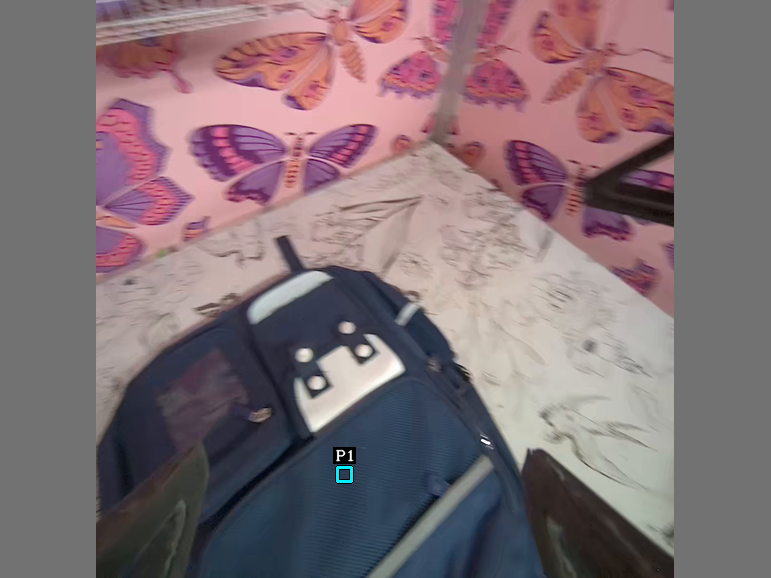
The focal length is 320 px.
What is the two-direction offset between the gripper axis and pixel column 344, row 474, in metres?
left 0.014 m, then down 0.180 m

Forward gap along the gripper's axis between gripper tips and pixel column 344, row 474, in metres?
0.122 m

